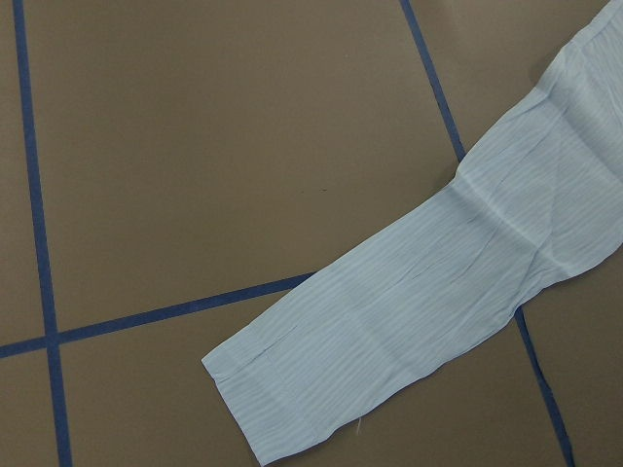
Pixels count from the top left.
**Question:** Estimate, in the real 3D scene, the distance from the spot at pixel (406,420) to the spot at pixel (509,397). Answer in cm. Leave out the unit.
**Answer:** 9

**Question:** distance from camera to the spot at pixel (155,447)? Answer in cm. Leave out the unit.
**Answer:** 36

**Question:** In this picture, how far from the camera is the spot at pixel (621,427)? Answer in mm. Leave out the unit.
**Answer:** 391

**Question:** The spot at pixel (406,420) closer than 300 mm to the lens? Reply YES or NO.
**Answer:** NO

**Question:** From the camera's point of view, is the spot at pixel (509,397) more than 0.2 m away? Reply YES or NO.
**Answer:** YES

